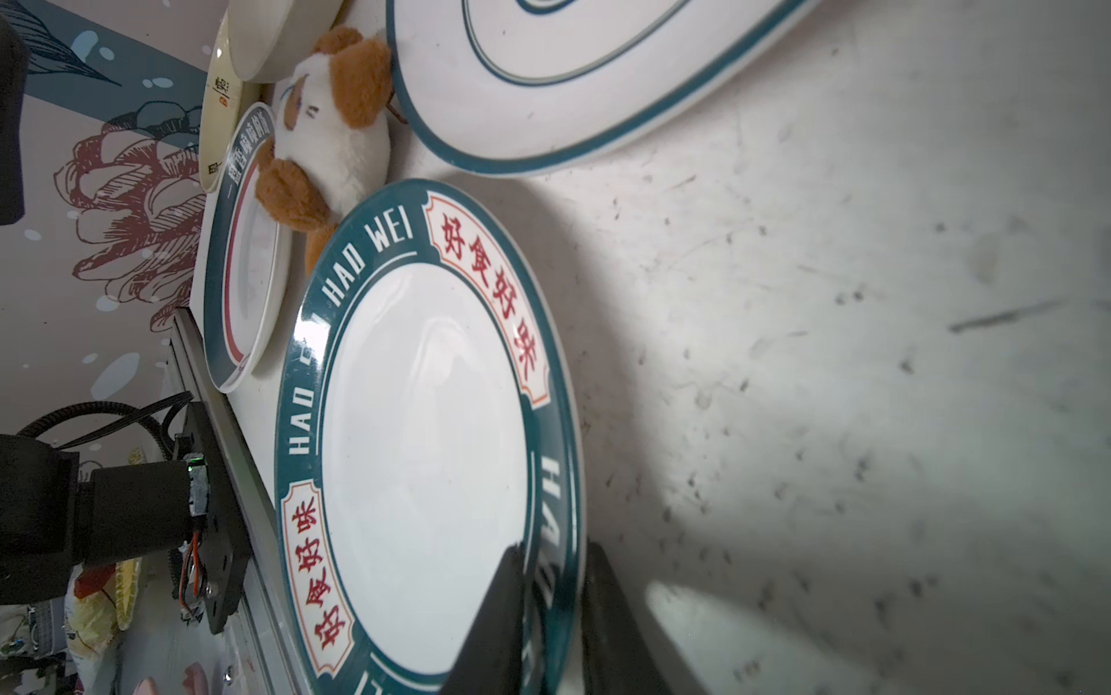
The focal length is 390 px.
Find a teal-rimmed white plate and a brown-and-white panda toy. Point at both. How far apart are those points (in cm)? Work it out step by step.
Teal-rimmed white plate: pixel (430, 454), depth ≈ 13.1 cm
Brown-and-white panda toy: pixel (326, 157), depth ≈ 14.5 cm
Gap across the image ≈ 10.9 cm
Depth gap = 14.5 − 13.1 = 1.4 cm
Straight-line distance = √(gap across the image² + depth gap²) = √(10.9² + 1.4²) = 11.0 cm
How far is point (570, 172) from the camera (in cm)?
10.8
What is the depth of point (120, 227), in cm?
44.9
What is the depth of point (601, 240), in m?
0.10
